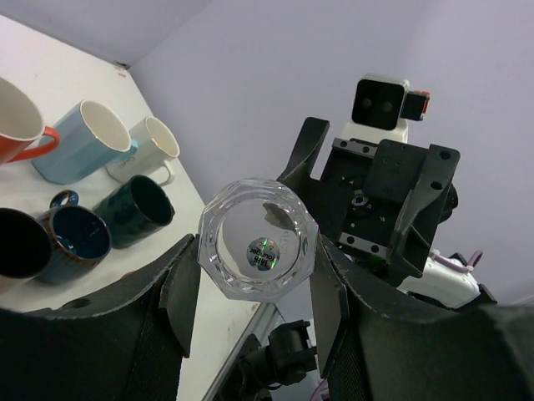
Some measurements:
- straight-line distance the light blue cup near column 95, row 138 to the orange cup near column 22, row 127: 76 mm.
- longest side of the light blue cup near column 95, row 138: 127 mm.
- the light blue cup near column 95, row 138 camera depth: 403 mm.
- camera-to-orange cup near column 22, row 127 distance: 342 mm.
